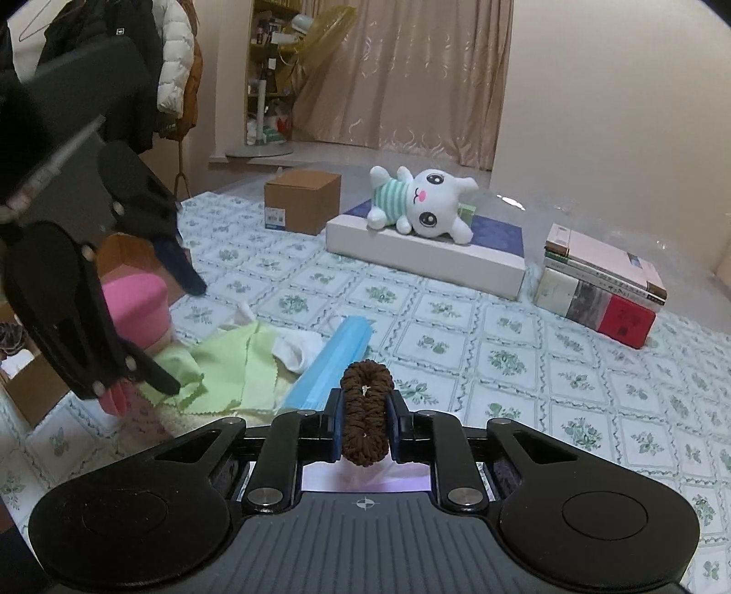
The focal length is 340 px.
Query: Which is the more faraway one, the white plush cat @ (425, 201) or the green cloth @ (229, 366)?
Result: the white plush cat
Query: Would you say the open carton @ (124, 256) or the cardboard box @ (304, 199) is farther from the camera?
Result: the cardboard box
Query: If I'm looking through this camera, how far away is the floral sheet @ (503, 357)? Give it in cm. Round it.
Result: ~41 centimetres
